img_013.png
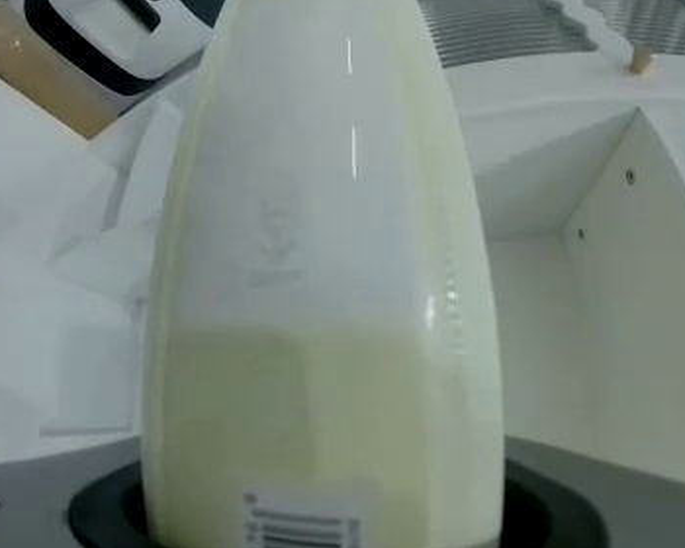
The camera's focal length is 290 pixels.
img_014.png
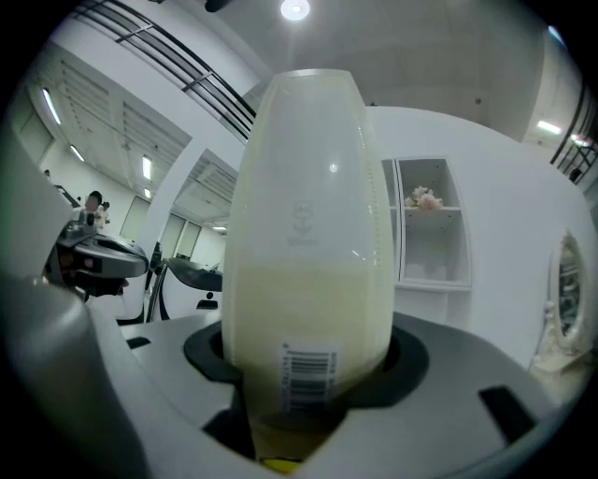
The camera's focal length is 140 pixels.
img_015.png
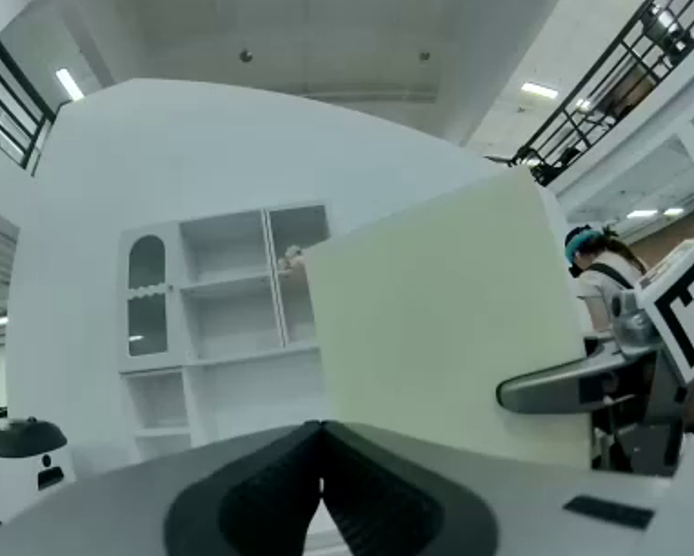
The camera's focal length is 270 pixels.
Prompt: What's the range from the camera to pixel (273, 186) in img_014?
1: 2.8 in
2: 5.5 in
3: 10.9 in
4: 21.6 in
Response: 1

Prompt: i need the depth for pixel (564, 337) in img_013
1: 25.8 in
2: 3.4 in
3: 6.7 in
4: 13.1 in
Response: 4

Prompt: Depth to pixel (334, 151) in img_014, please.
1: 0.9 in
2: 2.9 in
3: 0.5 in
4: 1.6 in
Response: 2

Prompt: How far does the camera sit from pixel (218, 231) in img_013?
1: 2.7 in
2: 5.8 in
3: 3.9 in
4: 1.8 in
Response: 1

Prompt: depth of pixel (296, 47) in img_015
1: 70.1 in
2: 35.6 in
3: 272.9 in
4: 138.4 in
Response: 4

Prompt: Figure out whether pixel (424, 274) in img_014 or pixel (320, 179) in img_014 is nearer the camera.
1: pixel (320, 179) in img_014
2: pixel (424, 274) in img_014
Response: 1

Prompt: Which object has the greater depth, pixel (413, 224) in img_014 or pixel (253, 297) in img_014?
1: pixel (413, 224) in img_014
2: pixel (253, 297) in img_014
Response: 1

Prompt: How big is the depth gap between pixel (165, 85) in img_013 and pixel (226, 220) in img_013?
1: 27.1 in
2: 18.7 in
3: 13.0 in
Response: 1

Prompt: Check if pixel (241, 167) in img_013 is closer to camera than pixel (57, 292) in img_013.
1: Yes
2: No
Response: 1

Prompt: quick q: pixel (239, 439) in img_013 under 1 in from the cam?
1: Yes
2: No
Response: 2

